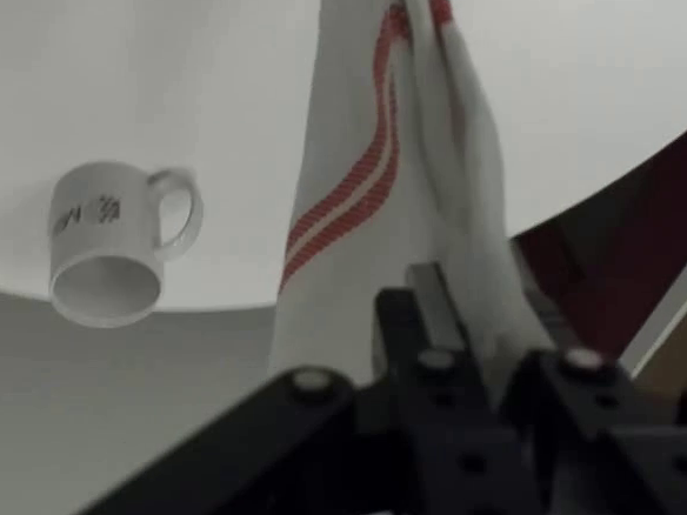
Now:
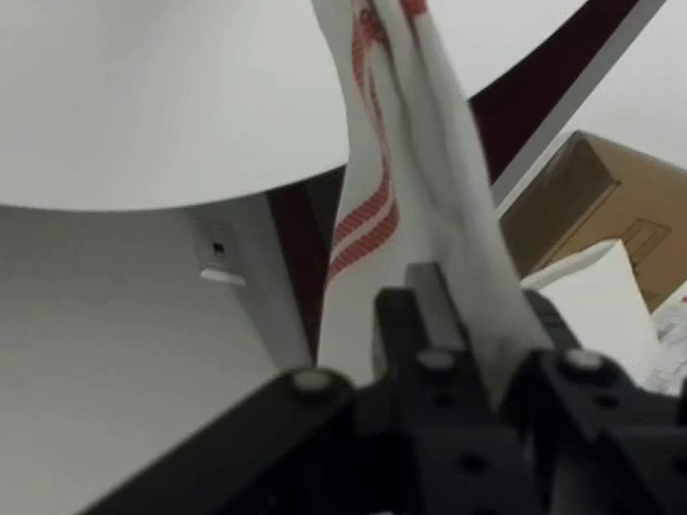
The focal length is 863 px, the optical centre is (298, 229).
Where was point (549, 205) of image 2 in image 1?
out of view
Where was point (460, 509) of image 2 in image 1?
on the gripper
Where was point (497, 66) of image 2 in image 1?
out of view
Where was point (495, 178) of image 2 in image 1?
out of view
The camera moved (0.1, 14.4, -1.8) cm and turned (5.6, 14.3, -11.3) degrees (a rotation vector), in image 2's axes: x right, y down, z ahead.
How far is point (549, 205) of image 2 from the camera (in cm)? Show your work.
Same point in image 1: out of view, so can't triangulate
Depth ≈ 83.9 cm
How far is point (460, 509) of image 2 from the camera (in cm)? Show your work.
Same point in image 1: it moves with the camera, so can't triangulate
Depth ≈ 9.2 cm
